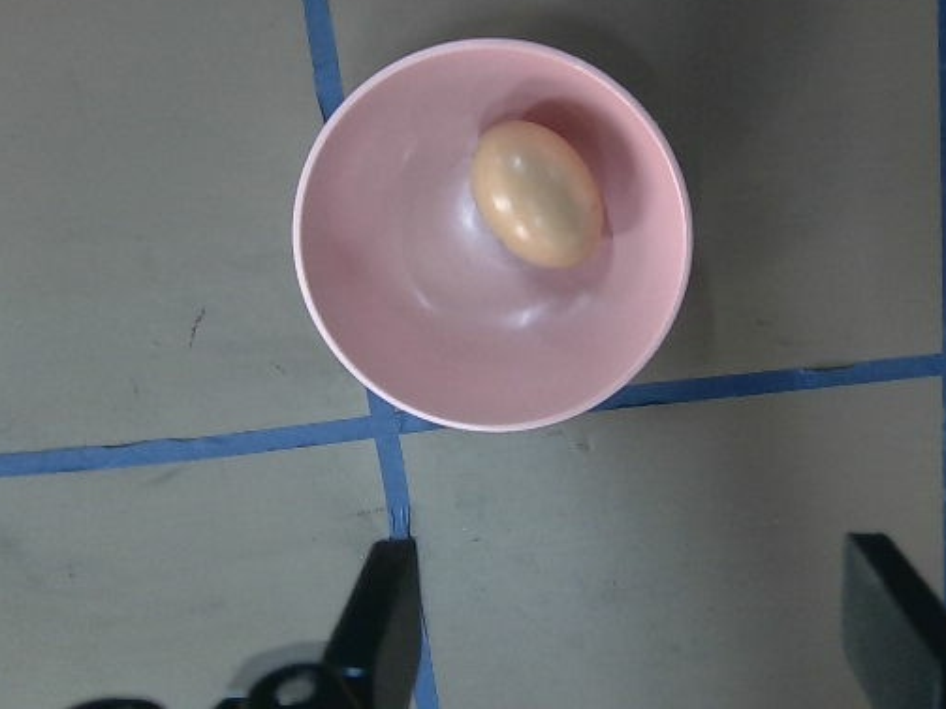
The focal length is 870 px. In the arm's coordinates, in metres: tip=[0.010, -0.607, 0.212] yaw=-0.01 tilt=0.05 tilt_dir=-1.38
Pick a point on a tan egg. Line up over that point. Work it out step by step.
Tan egg: at (538, 200)
Going straight down, the gripper lands at: (590, 344)
Error right in the picture ~ -0.017 m
Error up in the picture ~ 0.055 m
Picture right, in the arm's axes = (cos(yaw), sin(yaw)) = (cos(-0.01), sin(-0.01)) = (1.000, -0.010)
Picture up, in the arm's axes = (-sin(yaw), cos(yaw)) = (0.010, 1.000)
Move = error right * picture right + error up * picture up = -0.017 * (1.000, -0.010) + 0.055 * (0.010, 1.000) = (-0.016, 0.055) m
Target = tip + move = (0.010, -0.607) + (-0.016, 0.055) = (-0.006, -0.552) m
Distance to move = sqrt((-0.016)**2 + 0.055**2) = 0.057 m
Lined up before the move (within 0.02 m)? 0.057 >= 0.02, so no
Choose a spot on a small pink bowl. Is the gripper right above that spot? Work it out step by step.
Small pink bowl: at (480, 341)
Going straight down, the gripper lands at: (590, 344)
Error right in the picture ~ -0.042 m
Error up in the picture ~ -0.001 m
Picture right, in the arm's axes = (cos(yaw), sin(yaw)) = (cos(-0.01), sin(-0.01)) = (1.000, -0.010)
Picture up, in the arm's axes = (-sin(yaw), cos(yaw)) = (0.010, 1.000)
Move = error right * picture right + error up * picture up = -0.042 * (1.000, -0.010) + (-0.001) * (0.010, 1.000) = (-0.042, -0.001) m
Target = tip + move = (0.010, -0.607) + (-0.042, -0.001) = (-0.032, -0.608) m
Distance to move = sqrt((-0.042)**2 + (-0.001)**2) = 0.042 m
Lined up (within 0.02 m)? 0.042 >= 0.02, so no
